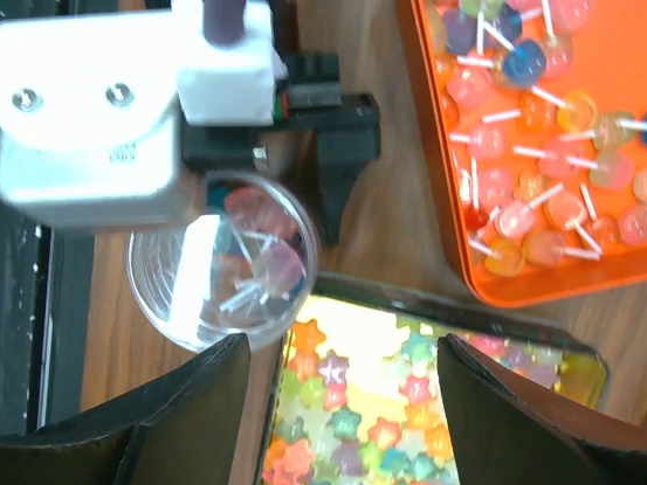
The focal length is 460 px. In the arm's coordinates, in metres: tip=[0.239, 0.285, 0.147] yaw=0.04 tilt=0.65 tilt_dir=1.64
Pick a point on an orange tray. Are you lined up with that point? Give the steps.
Orange tray: at (625, 57)
Going straight down, the gripper lands at: (347, 267)
Offset right in the image: about 0.151 m
Offset up in the image: about 0.118 m
Image right, in the arm's axes = (cos(yaw), sin(yaw)) = (cos(0.04), sin(0.04)) = (0.999, 0.040)
Image up, in the arm's axes = (-sin(yaw), cos(yaw)) = (-0.040, 0.999)
Move = offset right * image right + offset up * image up = 0.151 * (0.999, 0.040) + 0.118 * (-0.040, 0.999) = (0.146, 0.124) m
Target = tip + move = (0.239, 0.285) + (0.146, 0.124) = (0.385, 0.409) m
Distance to move = sqrt(0.146^2 + 0.124^2) = 0.192 m
Lined up (within 0.02 m)? 0.192 >= 0.02, so no
